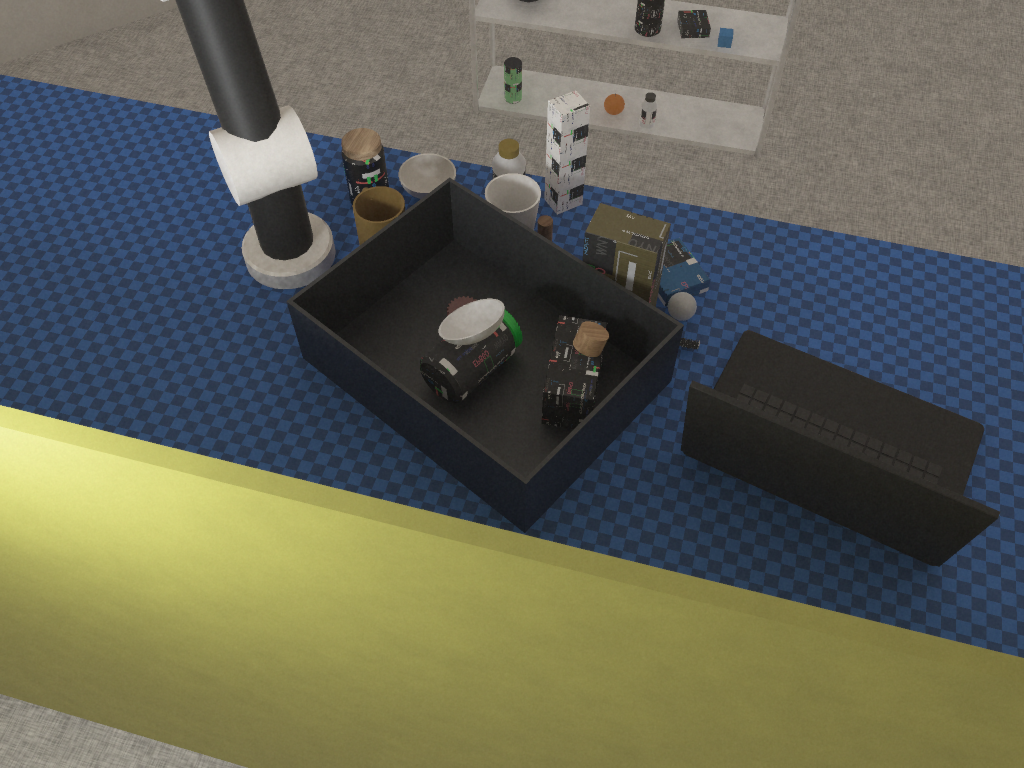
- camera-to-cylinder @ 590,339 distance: 4.0 ft
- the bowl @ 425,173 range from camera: 5.0 ft
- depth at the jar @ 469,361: 4.1 ft
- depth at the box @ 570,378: 4.0 ft
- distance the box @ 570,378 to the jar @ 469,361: 0.4 ft
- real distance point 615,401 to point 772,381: 0.8 ft
